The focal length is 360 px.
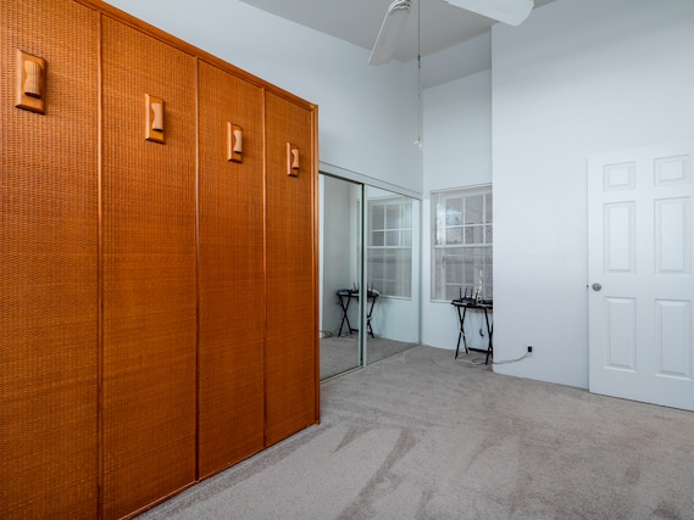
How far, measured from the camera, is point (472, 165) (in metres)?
4.61

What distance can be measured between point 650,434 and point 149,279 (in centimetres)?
333

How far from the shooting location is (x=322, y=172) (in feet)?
11.4

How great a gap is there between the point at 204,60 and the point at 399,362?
3540 millimetres

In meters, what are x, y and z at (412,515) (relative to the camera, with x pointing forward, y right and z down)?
(1.66, 0.31, 1.19)

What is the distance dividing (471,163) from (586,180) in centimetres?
149

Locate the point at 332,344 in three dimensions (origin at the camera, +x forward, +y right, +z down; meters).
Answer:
(4.15, -0.17, 0.98)

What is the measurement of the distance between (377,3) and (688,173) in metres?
2.93

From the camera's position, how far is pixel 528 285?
145 inches

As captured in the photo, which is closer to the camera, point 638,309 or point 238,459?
point 238,459

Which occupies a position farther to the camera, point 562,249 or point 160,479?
point 562,249

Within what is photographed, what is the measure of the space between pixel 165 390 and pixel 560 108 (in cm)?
404

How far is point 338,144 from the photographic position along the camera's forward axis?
3583mm

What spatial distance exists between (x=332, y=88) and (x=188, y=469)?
131 inches

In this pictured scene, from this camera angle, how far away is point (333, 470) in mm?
2009

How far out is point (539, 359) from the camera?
3615 millimetres

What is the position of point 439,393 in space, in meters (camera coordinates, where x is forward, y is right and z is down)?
(3.21, 0.83, 1.20)

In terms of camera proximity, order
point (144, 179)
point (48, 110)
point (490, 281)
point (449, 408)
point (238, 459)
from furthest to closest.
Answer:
point (490, 281)
point (449, 408)
point (238, 459)
point (144, 179)
point (48, 110)

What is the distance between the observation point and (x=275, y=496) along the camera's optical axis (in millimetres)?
1789

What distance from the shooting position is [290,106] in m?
2.40

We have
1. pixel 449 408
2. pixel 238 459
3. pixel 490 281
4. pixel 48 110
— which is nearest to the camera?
pixel 48 110

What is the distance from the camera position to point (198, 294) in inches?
72.9

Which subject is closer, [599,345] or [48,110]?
[48,110]
